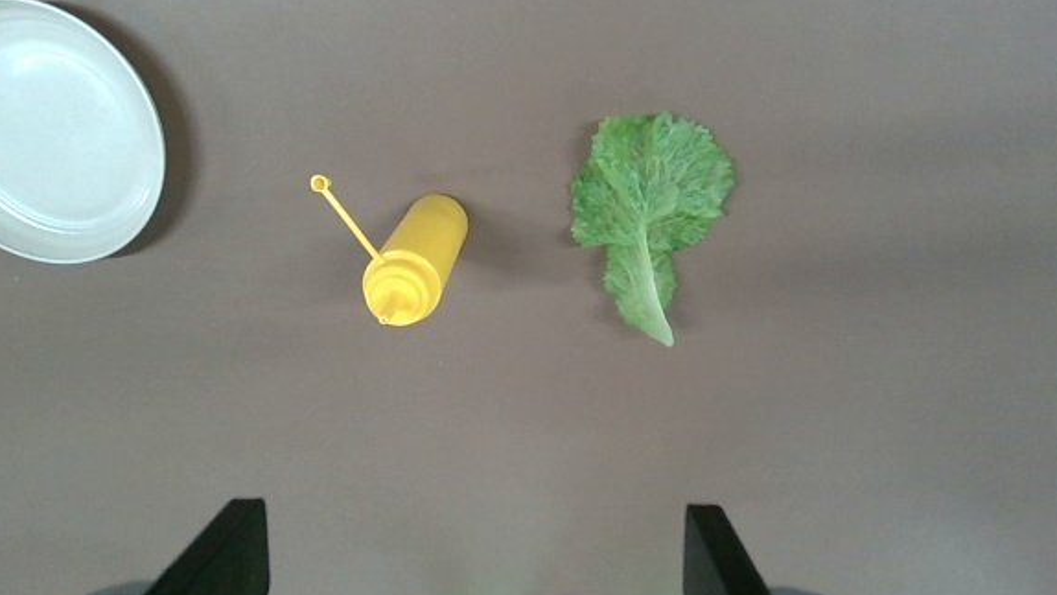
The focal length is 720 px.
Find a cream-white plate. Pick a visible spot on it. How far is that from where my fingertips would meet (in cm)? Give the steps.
Where the fingertips would meet: pixel (482, 520), depth ≈ 16.4 cm
Cream-white plate: pixel (48, 124), depth ≈ 54.0 cm
Forward = object depth − fingertip depth = 54.0 − 16.4 = 37.6 cm
Right of the fingertips ≈ -35.7 cm
Down from the fingertips ≈ -16.4 cm
Total distance = √(forward² + right² + down²) = √(37.6² + (-35.7)² + (-16.4)²) = 54.4 cm
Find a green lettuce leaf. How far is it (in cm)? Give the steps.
Location: (649, 192)
Opposite edges: (611, 292), (678, 118)
Apparent span = √((678 − 611)² + (292 − 118)²) = 186 px
Real span ≈ 13.8 cm
Depth = focal length × real span / apparent span = 720 × 13.8 / 186 = 53.4 cm
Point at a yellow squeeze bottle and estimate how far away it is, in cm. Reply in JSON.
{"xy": [407, 275], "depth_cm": 41.3}
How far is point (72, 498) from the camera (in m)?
0.666
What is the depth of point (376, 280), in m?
0.414
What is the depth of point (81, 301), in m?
0.596
